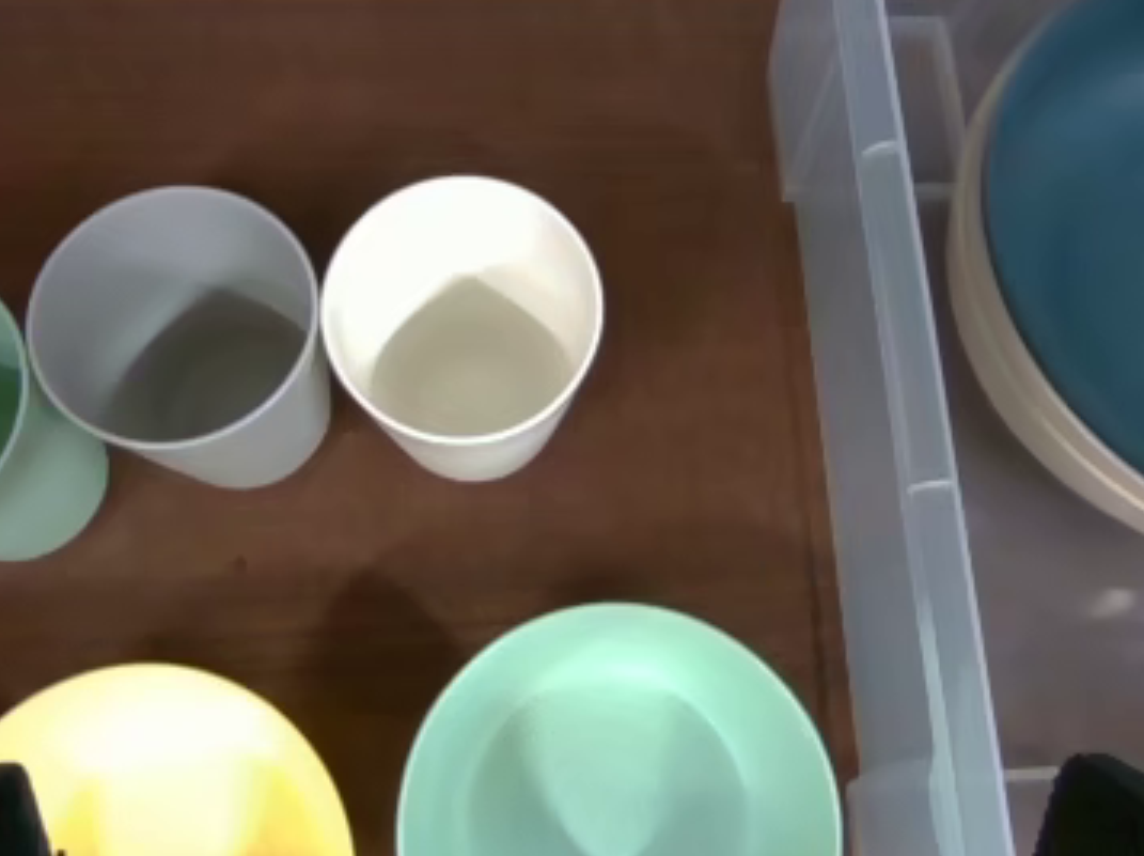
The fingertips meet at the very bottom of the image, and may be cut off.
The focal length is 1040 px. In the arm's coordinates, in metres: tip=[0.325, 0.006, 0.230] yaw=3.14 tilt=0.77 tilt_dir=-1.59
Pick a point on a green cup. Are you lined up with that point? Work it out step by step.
Green cup: at (623, 796)
Where the gripper would land if it went straight down: (543, 795)
Error right in the image ≈ 0.025 m
Error up in the image ≈ 0.000 m
Image right, in the arm's axes = (cos(yaw), sin(yaw)) = (cos(3.14), sin(3.14)) = (-1.000, 0.002)
Image up, in the arm's axes = (-sin(yaw), cos(yaw)) = (-0.002, -1.000)
Move = error right × image right + error up × image up = 0.025 × (-1.000, 0.002) + 0.000 × (-0.002, -1.000) = (-0.025, 0.000) m
New position = tip + move = (0.325, 0.006) + (-0.025, 0.000) = (0.300, 0.006) m
Distance to move = √((-0.025)² + 0.000²) = 0.025 m
Lined up (within 0.02 m)? 0.025 ≥ 0.02, so no
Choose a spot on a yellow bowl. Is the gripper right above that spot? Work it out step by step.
Yellow bowl: at (193, 815)
Where the gripper would land if it went straight down: (543, 795)
Error right in the image ≈ -0.108 m
Error up in the image ≈ -0.006 m
Image right, in the arm's axes = (cos(yaw), sin(yaw)) = (cos(3.14), sin(3.14)) = (-1.000, 0.002)
Image up, in the arm's axes = (-sin(yaw), cos(yaw)) = (-0.002, -1.000)
Move = error right × image right + error up × image up = -0.108 × (-1.000, 0.002) + (-0.006) × (-0.002, -1.000) = (0.108, 0.006) m
New position = tip + move = (0.325, 0.006) + (0.108, 0.006) = (0.433, 0.012) m
Distance to move = √(0.108² + 0.006²) = 0.108 m
Lined up (within 0.02 m)? 0.108 ≥ 0.02, so no
